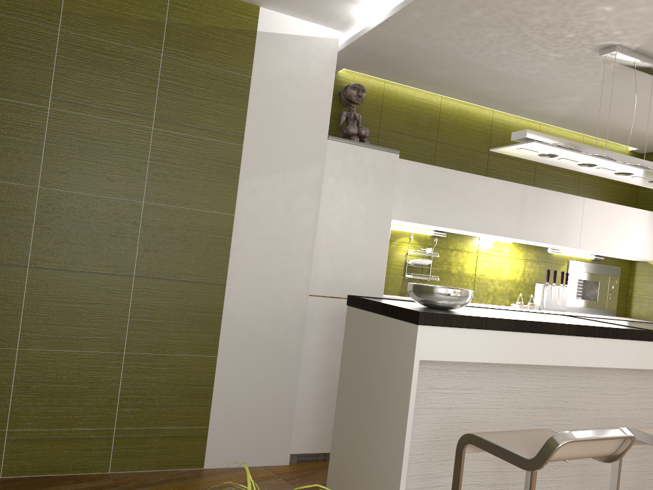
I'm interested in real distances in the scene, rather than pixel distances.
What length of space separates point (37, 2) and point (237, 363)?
7.29 ft

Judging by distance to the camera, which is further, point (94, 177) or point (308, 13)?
point (308, 13)

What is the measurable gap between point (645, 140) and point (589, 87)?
60.2 inches

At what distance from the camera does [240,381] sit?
3.39m

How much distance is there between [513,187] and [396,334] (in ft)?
7.89

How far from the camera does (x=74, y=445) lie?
3.02 meters

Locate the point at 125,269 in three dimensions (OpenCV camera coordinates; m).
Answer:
(-1.10, 0.13, 3.10)

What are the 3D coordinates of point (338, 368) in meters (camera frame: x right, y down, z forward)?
(0.08, 0.80, 3.66)

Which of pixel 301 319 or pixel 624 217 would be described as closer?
pixel 301 319

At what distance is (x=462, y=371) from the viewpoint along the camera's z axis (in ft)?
8.67

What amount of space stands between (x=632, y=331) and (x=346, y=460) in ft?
5.07

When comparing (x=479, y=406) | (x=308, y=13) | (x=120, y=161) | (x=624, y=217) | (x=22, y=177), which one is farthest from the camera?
(x=624, y=217)

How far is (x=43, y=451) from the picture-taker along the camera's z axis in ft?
9.70

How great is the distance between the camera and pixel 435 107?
4463 millimetres

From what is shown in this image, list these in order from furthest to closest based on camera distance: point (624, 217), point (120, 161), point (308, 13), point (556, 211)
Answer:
point (624, 217)
point (556, 211)
point (308, 13)
point (120, 161)

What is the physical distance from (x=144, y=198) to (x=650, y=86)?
10.7 ft

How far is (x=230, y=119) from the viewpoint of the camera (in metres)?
3.32

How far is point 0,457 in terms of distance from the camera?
9.45ft

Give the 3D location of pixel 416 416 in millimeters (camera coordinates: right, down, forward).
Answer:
(406, 774, 2547)

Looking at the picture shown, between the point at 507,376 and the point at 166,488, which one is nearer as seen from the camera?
the point at 507,376

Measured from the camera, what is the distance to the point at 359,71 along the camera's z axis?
4.06m

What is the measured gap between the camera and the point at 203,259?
328 cm

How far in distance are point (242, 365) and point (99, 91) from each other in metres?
1.74
